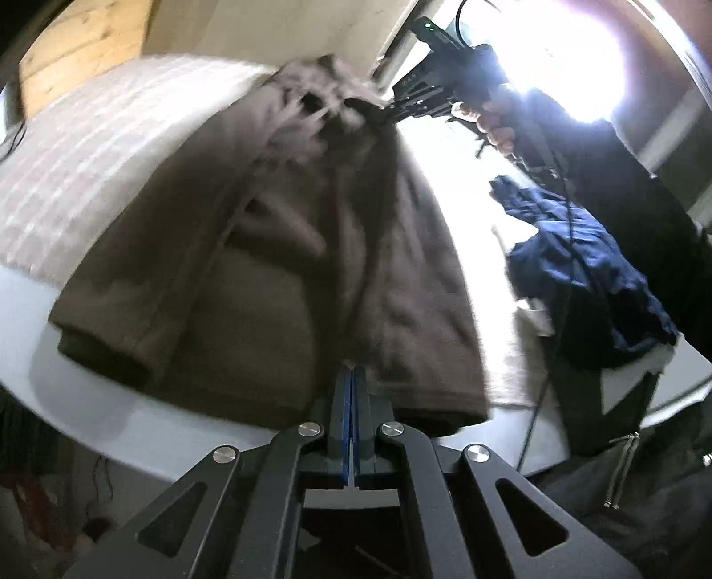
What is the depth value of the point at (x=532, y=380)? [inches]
8.5
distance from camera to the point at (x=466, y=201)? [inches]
13.4
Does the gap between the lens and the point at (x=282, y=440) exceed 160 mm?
No.
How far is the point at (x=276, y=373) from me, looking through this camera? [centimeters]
12.6
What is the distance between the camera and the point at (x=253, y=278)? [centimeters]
14.4
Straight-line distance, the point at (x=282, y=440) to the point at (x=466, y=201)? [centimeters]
36.7
